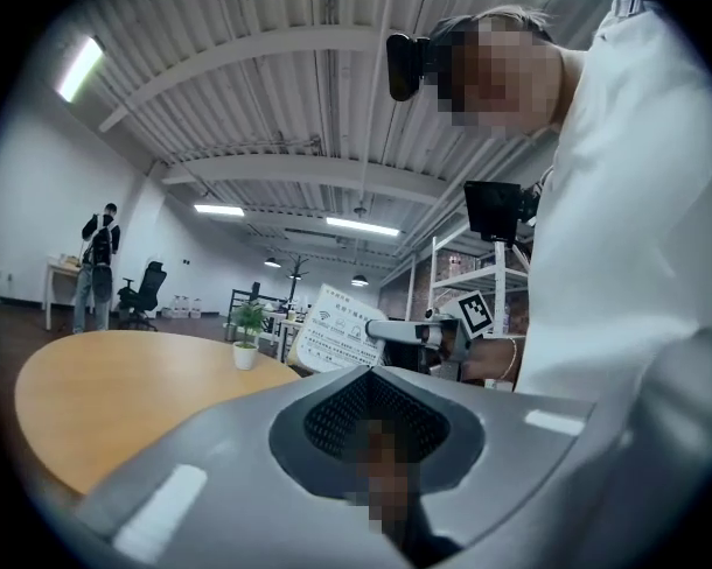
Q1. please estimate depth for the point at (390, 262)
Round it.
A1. Close to 501 centimeters.

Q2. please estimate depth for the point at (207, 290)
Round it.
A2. Close to 415 centimeters.

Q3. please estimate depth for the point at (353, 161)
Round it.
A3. Close to 215 centimeters.

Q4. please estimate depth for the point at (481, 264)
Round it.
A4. Close to 188 centimeters.

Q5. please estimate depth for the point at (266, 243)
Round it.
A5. Close to 489 centimeters.

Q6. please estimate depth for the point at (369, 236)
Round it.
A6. Close to 413 centimeters.

